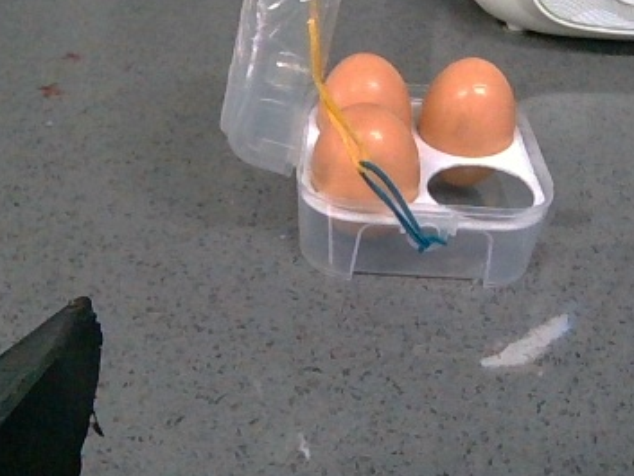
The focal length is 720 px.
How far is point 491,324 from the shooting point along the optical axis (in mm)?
262

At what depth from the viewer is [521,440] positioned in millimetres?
221

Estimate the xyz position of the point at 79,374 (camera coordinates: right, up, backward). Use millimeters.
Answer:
(-31, -18, -95)

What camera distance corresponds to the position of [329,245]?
273 mm

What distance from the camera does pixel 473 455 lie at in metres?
0.216

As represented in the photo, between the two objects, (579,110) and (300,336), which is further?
(579,110)

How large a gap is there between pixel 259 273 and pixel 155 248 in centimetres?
4.5

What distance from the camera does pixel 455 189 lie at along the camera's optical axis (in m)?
0.287

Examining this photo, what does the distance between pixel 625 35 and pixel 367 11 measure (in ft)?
0.611

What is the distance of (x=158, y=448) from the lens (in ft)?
0.707

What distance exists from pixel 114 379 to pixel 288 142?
9.9 cm

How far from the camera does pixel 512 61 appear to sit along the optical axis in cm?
46.3

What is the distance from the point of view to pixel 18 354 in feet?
0.288

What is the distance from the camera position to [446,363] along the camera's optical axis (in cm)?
24.6

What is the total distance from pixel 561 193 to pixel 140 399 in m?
0.214

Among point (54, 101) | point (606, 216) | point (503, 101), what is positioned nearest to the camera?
point (503, 101)

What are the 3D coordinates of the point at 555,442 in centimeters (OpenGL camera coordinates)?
(7.2, -6.2, -22.1)

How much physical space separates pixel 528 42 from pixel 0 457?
0.478 m

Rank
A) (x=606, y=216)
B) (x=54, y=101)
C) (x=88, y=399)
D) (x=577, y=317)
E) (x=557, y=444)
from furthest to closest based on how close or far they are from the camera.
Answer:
(x=54, y=101) → (x=606, y=216) → (x=577, y=317) → (x=557, y=444) → (x=88, y=399)

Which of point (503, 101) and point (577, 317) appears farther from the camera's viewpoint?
point (503, 101)

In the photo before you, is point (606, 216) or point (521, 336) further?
point (606, 216)

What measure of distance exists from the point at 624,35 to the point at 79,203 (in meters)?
0.352

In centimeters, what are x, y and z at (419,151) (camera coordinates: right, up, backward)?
(3.9, 3.3, -27.3)
